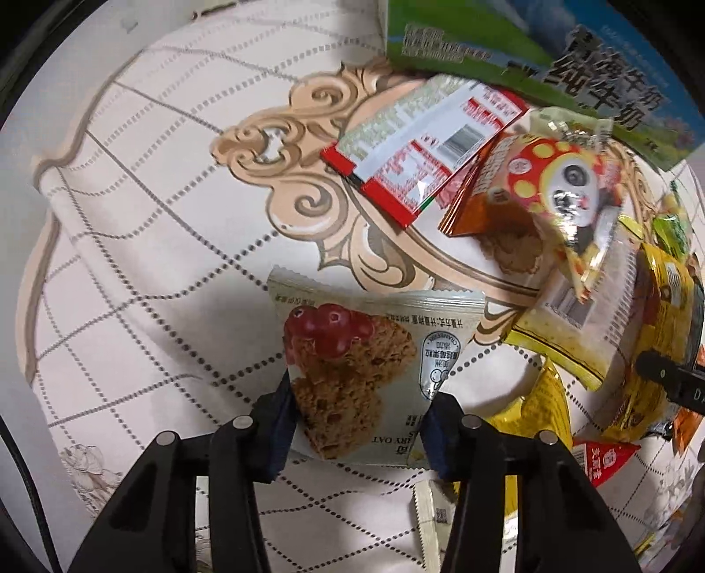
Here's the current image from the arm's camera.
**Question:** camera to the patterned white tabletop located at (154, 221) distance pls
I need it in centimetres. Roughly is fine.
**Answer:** 15 cm.

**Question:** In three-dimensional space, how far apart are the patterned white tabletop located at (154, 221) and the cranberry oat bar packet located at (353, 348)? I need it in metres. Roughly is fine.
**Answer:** 0.17 m.

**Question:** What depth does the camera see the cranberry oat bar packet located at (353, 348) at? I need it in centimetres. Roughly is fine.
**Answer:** 8 cm.

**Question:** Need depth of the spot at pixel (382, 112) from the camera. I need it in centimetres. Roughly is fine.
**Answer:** 14 cm.

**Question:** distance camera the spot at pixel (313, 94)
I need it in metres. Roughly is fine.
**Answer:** 0.15 m.

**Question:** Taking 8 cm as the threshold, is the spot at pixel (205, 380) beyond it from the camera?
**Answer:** Yes.

